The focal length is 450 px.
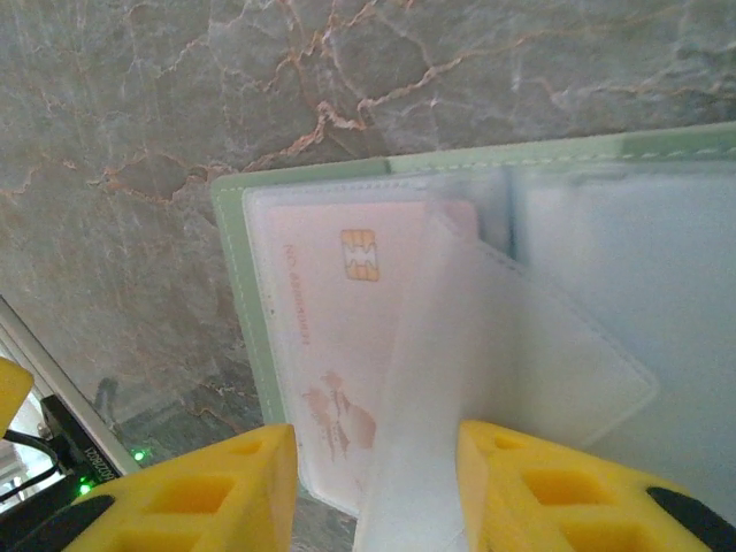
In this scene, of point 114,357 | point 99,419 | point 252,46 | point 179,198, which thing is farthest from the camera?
point 99,419

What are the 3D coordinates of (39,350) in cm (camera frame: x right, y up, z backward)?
(-27.8, -6.5, -37.2)

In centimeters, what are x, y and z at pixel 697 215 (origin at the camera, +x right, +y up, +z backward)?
(4.8, 0.8, -6.6)

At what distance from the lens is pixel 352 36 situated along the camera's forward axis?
9.4 cm

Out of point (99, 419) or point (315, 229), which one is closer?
point (315, 229)

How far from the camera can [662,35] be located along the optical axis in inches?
2.45

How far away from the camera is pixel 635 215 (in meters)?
0.069

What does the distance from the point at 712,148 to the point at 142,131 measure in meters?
0.164

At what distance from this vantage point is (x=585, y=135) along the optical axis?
72mm

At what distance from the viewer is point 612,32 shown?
0.216ft

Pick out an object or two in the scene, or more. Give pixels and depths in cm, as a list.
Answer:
- pinkish credit card [335,334]: 11.6 cm

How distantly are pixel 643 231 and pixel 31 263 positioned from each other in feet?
1.156

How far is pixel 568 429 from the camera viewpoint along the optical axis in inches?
3.29

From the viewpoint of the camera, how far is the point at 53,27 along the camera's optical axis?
6.94 inches

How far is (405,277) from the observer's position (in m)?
0.095

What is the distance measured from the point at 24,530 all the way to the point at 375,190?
1.130 feet

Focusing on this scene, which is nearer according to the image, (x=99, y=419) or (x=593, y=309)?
(x=593, y=309)

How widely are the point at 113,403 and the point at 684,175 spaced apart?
0.309 meters
